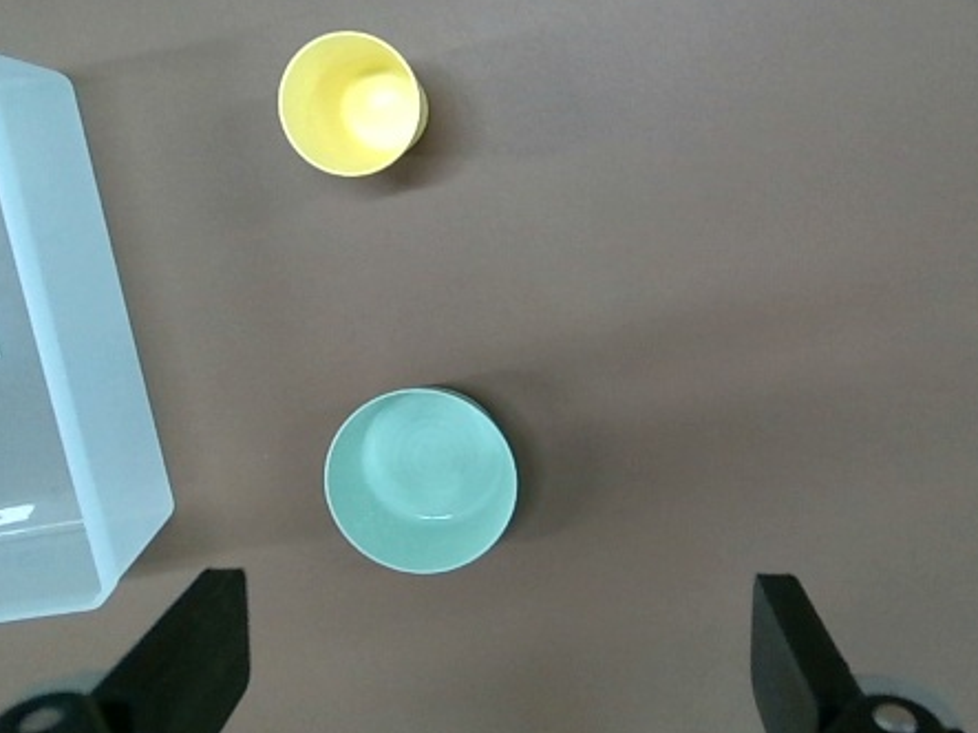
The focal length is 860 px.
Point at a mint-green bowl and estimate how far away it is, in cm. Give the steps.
Location: (422, 473)
Edges: (325, 481), (515, 481)
Apparent size = 515 − 325 = 190 px
True size ≈ 12.0 cm
Distance = focal length × true size ÷ apparent size = 860 × 12.0 ÷ 190 = 54.3 cm
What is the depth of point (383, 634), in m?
0.60
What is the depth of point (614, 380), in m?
0.57
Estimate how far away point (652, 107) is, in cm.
54.5
